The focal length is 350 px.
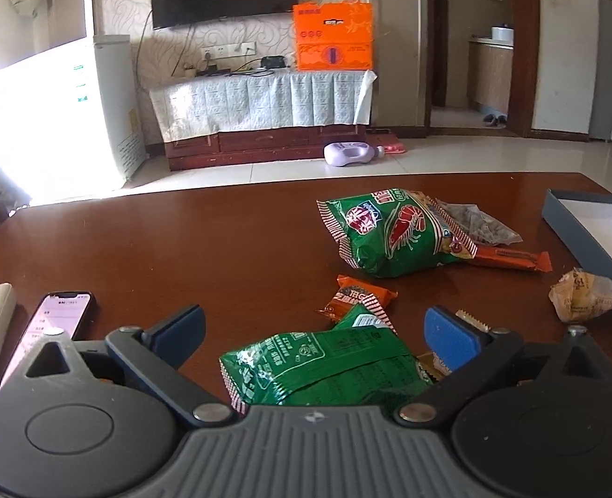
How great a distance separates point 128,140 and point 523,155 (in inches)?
100.83

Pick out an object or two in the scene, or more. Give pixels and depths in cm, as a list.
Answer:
- desk (177,242): 42.6 cm

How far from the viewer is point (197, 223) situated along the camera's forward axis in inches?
18.16

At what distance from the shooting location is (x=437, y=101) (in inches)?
131.20

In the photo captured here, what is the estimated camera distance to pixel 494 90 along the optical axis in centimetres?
274.6

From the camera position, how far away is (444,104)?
334.8 cm

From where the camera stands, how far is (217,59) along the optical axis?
1.975 m

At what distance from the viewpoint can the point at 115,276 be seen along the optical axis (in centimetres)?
37.2

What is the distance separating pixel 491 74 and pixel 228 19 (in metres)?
2.475

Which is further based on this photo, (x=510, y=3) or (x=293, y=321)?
(x=510, y=3)

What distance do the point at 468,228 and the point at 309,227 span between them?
0.635 ft

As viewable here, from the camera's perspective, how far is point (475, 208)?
1.256 feet

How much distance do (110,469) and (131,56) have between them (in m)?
2.518

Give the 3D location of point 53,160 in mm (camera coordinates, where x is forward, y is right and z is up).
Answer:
(1608, -1480, 487)

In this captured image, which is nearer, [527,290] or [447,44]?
[527,290]

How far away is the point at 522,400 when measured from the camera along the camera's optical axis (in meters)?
0.061

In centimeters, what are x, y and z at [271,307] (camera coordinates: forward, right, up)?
(32.3, -3.2, -5.4)

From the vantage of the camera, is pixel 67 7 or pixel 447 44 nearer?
pixel 67 7
